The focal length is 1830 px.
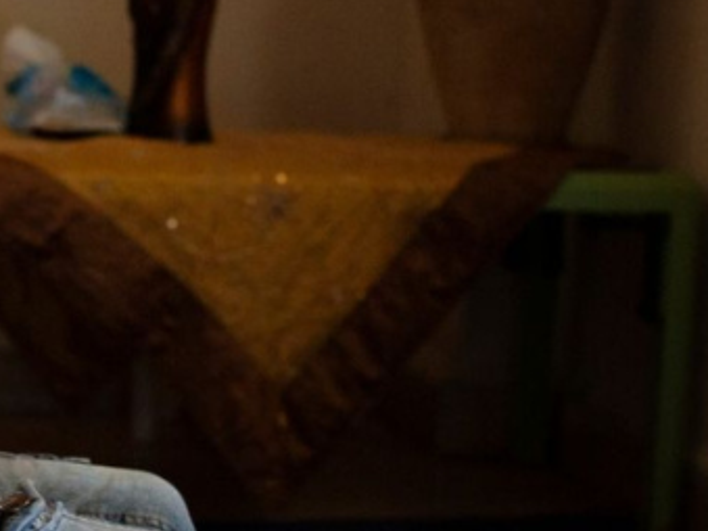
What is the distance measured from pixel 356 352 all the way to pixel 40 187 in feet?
1.35

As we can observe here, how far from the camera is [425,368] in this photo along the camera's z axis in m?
2.96

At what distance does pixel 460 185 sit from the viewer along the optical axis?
2.19m

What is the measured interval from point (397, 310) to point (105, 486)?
104cm

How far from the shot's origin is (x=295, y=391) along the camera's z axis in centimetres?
211

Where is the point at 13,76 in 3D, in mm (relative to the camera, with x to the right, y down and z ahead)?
(-447, -249, 2390)

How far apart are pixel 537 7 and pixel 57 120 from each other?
63 cm

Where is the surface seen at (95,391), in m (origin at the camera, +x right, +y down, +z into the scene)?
(-0.39, 0.19, 2.72)

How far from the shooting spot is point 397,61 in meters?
3.06

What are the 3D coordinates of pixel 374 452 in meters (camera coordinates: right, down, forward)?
(0.03, 0.29, 2.83)

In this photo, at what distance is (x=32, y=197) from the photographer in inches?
80.3

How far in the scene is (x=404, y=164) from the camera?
2.25 meters

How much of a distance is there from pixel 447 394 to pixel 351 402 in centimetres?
75

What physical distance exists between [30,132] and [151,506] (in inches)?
49.9

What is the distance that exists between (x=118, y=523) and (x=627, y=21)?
5.68ft

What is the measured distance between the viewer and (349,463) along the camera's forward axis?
2.74 m

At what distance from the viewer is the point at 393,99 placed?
10.1ft

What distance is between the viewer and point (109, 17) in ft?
9.54
